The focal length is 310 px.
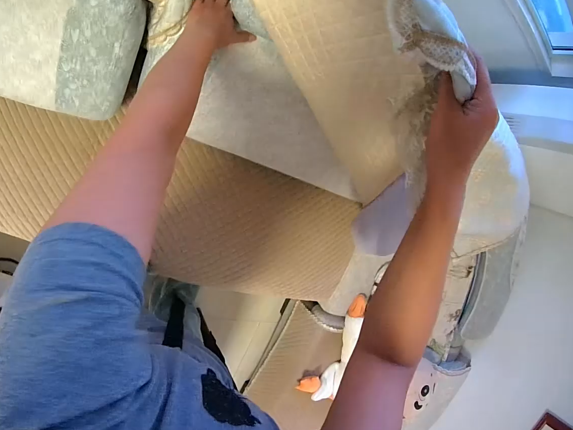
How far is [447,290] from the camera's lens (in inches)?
51.51

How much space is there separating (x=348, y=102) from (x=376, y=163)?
0.124 m

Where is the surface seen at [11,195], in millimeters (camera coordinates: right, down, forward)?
(-739, -33, 596)

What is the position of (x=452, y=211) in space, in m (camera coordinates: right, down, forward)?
(0.165, 0.001, 0.272)

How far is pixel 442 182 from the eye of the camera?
264mm

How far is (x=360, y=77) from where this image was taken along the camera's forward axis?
349 millimetres

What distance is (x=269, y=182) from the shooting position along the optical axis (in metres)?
0.946

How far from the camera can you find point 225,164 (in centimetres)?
86.8

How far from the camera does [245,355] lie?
174.7 centimetres

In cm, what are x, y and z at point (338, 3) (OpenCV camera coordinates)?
(7.7, -24.0, 29.8)

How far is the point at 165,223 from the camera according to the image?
812mm

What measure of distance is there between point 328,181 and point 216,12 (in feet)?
1.967

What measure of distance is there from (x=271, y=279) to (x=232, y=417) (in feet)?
2.532

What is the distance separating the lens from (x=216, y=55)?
52.7 cm

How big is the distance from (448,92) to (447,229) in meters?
0.127

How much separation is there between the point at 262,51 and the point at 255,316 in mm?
1473

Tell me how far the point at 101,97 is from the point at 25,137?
11.71 inches

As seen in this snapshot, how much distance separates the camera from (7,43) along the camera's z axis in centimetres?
34.1
